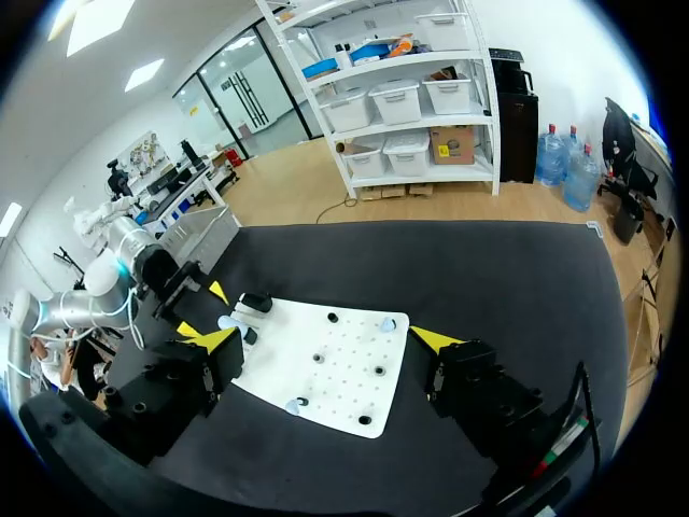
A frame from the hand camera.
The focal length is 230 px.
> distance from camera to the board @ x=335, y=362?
Around 0.26 m.
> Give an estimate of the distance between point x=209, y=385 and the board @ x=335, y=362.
Somewhere around 0.22 m.
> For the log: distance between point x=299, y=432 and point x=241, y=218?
I'd say 2.50 m.
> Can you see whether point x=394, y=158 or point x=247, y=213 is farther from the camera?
That would be point x=247, y=213.
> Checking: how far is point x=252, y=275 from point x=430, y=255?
They're about 0.34 m apart.
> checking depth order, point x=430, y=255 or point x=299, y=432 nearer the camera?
That's point x=299, y=432.
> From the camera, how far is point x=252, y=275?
About 0.44 m.
